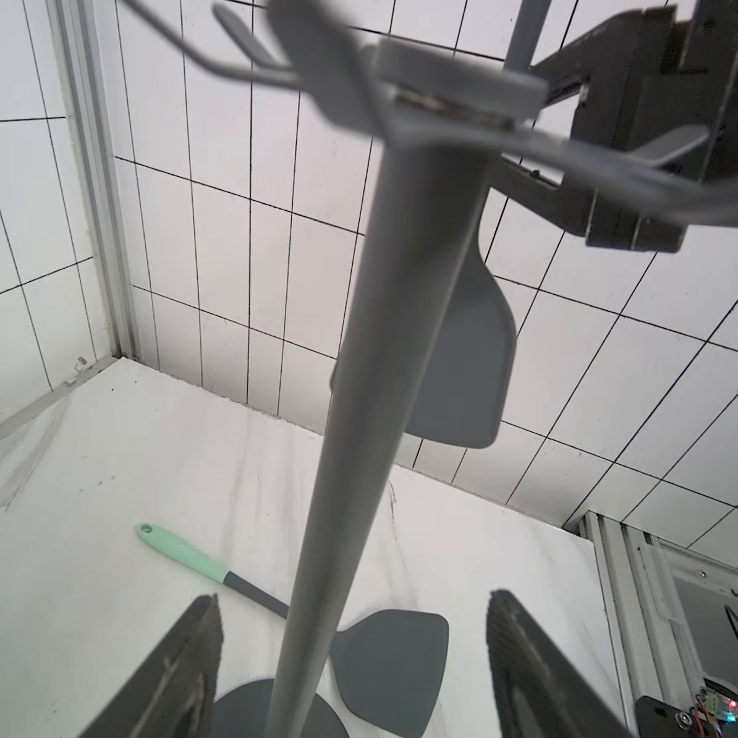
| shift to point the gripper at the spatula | 3.7 cm right / 27.7 cm down |
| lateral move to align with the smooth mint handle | 18.1 cm left |
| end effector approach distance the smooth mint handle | 23.3 cm |
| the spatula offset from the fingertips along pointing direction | 15.6 cm |
